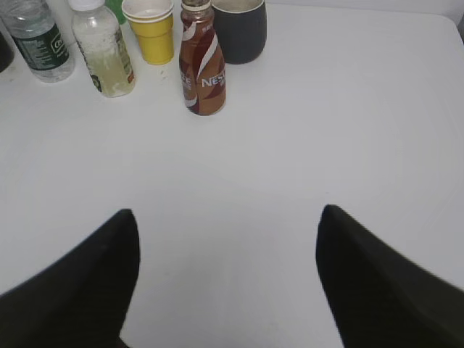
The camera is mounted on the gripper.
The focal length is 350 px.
Q1. you need to point at the cup at (x=148, y=17) - up or down in your camera picture?
A1. Up

Q2. how far is the cup at (x=148, y=17) in front of gripper along the direction its pointing
A2. Around 40.7 cm

Q3. You're trying to reach the cup at (x=148, y=17). Move left or right?
A3. Left

